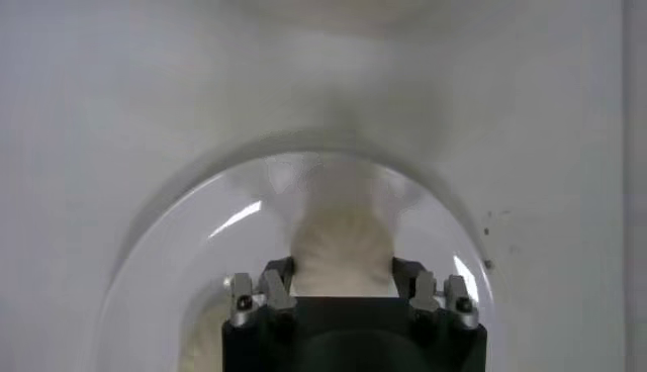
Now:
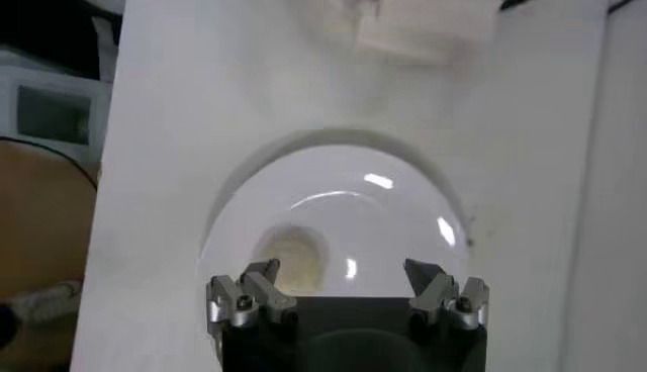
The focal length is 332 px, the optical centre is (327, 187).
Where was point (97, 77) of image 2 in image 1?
hidden
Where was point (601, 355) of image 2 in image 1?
out of view
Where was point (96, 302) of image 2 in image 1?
out of view
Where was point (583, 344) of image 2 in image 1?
out of view
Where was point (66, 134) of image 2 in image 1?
out of view
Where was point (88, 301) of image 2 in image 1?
out of view
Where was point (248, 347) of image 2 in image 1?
on the gripper
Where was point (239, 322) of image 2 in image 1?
on the gripper
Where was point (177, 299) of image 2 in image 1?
out of view
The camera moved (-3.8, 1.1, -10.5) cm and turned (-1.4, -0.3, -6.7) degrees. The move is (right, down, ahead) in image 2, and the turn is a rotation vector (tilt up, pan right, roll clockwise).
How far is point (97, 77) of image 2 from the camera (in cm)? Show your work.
Same point in image 1: hidden, so can't triangulate
Estimated depth ≈ 81.4 cm
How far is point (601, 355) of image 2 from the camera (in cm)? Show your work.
Same point in image 1: out of view, so can't triangulate
Estimated depth ≈ 41.1 cm
